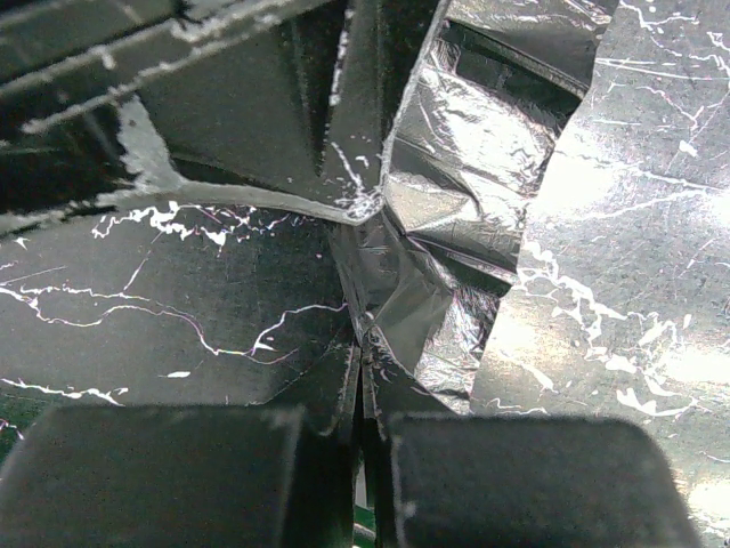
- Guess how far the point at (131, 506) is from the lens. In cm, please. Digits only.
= 3.0
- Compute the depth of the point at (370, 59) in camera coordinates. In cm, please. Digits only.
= 8.8
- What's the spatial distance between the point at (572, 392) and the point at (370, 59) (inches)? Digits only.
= 7.3
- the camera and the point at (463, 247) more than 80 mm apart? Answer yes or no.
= yes
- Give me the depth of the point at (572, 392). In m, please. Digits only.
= 0.211
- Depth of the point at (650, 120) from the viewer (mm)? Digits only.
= 185
